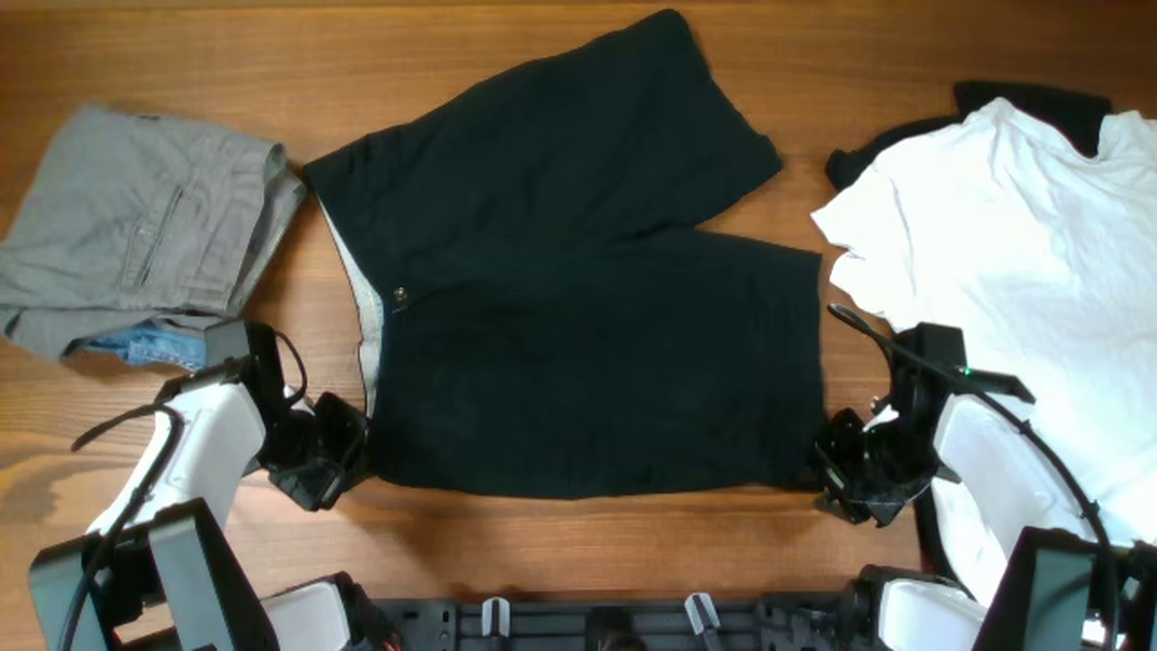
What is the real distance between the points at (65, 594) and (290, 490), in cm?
36.4
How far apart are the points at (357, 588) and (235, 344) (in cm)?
23.6
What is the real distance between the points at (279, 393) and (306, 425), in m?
0.072
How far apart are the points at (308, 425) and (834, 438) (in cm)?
49.2
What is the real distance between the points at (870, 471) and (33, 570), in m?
0.636
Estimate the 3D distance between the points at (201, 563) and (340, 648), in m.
0.281
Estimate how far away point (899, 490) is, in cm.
79.3
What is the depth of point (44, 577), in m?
0.426
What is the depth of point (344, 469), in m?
0.787
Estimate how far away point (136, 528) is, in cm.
45.1
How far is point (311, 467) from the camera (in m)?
0.756
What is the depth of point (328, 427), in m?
0.779
